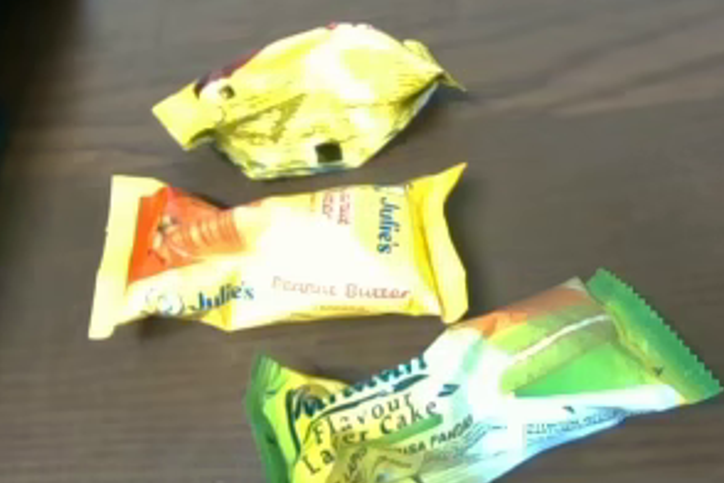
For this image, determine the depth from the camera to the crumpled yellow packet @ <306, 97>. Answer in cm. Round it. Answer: approx. 29 centimetres
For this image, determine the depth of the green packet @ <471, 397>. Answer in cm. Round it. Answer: approx. 21 centimetres
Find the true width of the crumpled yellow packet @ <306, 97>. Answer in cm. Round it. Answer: approx. 5 centimetres
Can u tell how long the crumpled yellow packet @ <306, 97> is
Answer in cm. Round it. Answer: approx. 9 centimetres
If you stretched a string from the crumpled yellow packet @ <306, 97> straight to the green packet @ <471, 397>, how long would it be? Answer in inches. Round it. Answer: approx. 5 inches
